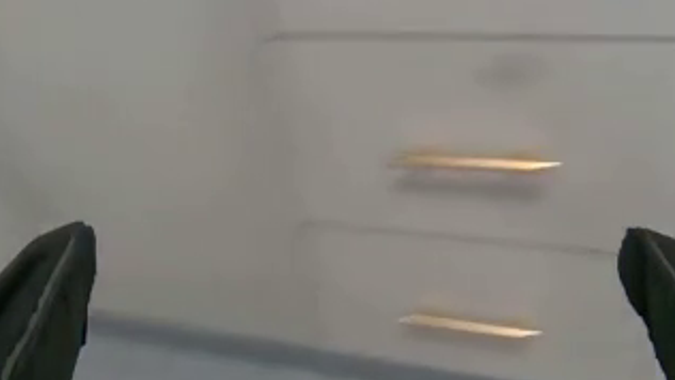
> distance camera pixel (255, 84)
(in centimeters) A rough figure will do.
73 centimeters or so.
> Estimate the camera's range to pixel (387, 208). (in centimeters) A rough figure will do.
That's 77 centimeters.
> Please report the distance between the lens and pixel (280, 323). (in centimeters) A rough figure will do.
Somewhere near 95 centimeters.
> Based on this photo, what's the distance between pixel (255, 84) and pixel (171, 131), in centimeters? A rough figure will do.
Best guess: 13 centimeters.
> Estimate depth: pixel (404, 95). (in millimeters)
Its depth is about 690 millimeters.
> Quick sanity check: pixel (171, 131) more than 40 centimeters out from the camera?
yep
